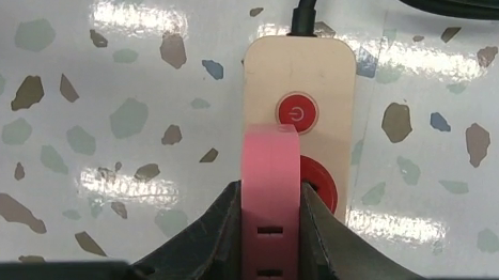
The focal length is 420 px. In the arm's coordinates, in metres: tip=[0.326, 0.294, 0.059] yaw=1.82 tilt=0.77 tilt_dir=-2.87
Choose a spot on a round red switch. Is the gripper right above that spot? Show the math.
Round red switch: at (299, 111)
Going straight down, the gripper lands at: (270, 193)
Offset right in the image: about 0.011 m
Offset up in the image: about 0.028 m
Image right, in the arm's axes = (cos(yaw), sin(yaw)) = (cos(1.82), sin(1.82)) = (-0.247, 0.969)
Image up, in the arm's axes = (-sin(yaw), cos(yaw)) = (-0.969, -0.247)
Move = offset right * image right + offset up * image up = 0.011 * (-0.247, 0.969) + 0.028 * (-0.969, -0.247) = (-0.030, 0.004) m
Target = tip + move = (0.326, 0.294) + (-0.030, 0.004) = (0.296, 0.298) m
Length of the move = sqrt((-0.030)^2 + 0.004^2) = 0.030 m
Lined up (within 0.02 m)? 0.030 >= 0.02, so no
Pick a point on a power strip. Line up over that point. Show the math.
Power strip: at (299, 78)
Going straight down, the gripper lands at: (270, 193)
Offset right in the image: about 0.012 m
Offset up in the image: about 0.041 m
Image right, in the arm's axes = (cos(yaw), sin(yaw)) = (cos(1.82), sin(1.82)) = (-0.247, 0.969)
Image up, in the arm's axes = (-sin(yaw), cos(yaw)) = (-0.969, -0.247)
Move = offset right * image right + offset up * image up = 0.012 * (-0.247, 0.969) + 0.041 * (-0.969, -0.247) = (-0.043, 0.002) m
Target = tip + move = (0.326, 0.294) + (-0.043, 0.002) = (0.283, 0.296) m
Length of the move = sqrt((-0.043)^2 + 0.002^2) = 0.043 m
Lined up before the move (within 0.02 m)? 0.043 >= 0.02, so no
